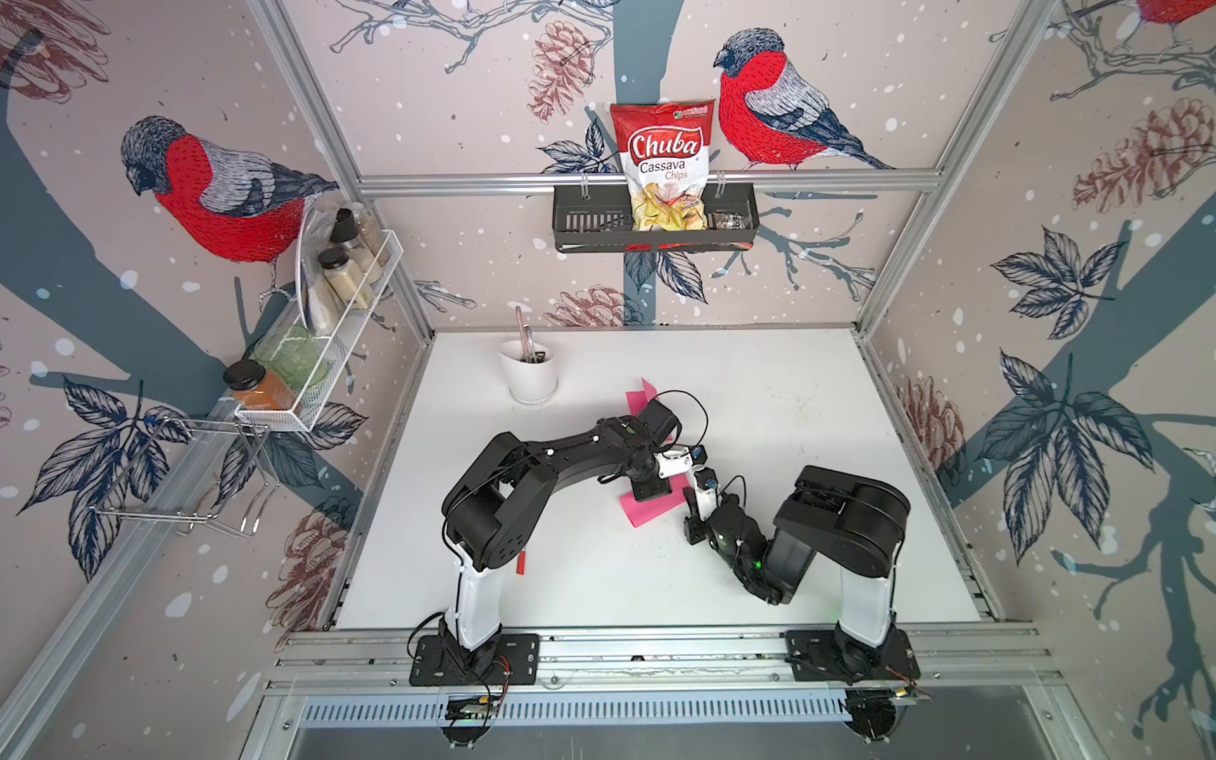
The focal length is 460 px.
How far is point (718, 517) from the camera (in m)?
0.74
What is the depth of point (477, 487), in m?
0.52
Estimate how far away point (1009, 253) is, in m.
0.81
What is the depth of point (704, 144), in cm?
82.6
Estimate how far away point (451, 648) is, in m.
0.64
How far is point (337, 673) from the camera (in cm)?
74.4
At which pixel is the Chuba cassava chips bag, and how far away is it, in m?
(664, 145), 0.812 m
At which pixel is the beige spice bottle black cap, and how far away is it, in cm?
(335, 263), 76.1 cm
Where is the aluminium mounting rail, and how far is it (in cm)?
(434, 662), 74.2 cm
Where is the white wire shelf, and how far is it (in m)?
(342, 258), 0.771 m
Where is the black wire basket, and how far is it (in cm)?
(583, 215), 96.4 cm
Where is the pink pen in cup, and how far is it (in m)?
(525, 337), 1.058 m
